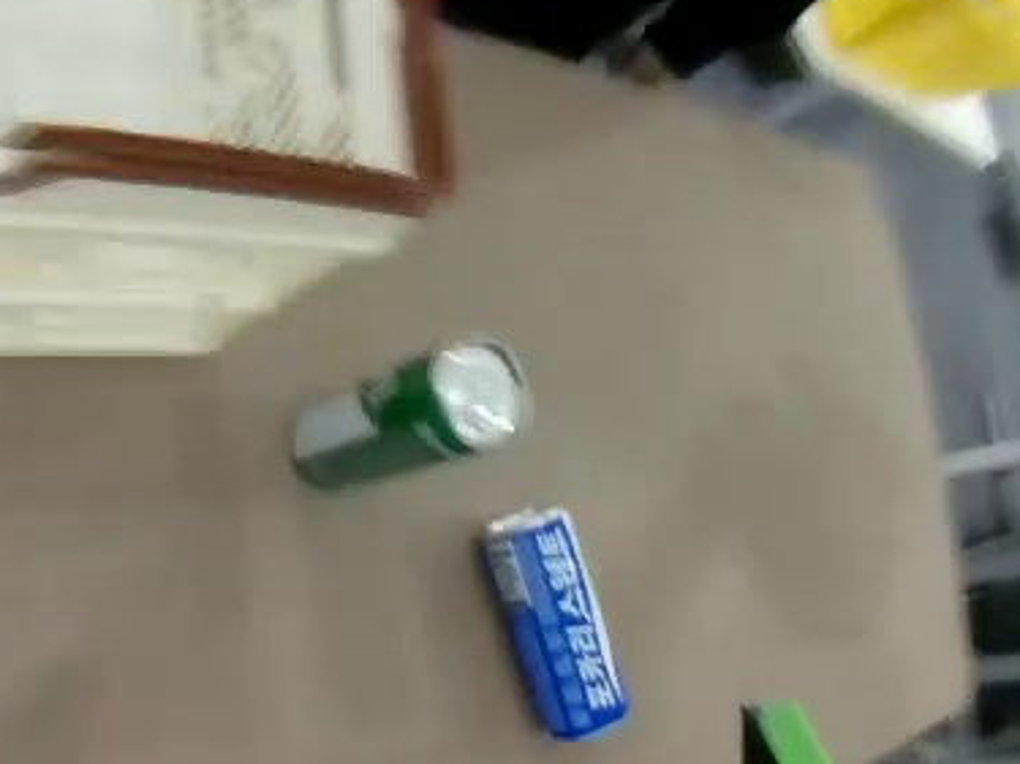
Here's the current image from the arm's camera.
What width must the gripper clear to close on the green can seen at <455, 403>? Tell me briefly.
About 4.5 centimetres, judging by the image.
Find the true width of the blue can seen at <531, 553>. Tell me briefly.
The blue can seen at <531, 553>: about 5.3 centimetres.
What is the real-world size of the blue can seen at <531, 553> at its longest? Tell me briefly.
13.4 centimetres or so.
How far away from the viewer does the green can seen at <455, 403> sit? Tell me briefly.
41.8 centimetres, roughly.
